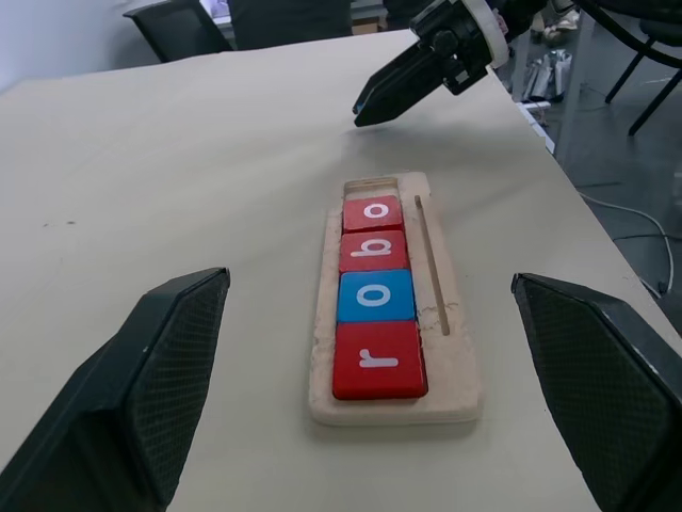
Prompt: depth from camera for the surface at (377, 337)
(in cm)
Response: 17.0 cm.

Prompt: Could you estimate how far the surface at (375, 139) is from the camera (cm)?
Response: 35.0 cm.

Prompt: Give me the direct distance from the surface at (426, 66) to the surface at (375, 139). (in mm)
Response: 71 mm.

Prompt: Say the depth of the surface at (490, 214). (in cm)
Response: 25.2 cm.

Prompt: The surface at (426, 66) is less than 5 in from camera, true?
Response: No.

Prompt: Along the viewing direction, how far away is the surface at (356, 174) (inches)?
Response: 12.2 in.

